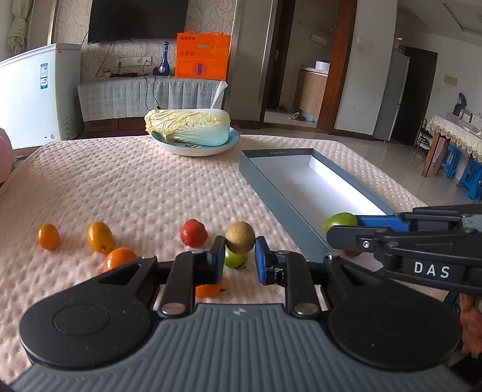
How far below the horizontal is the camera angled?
33°
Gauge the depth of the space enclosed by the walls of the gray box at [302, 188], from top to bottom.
0.039 m
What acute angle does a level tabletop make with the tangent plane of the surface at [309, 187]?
0°
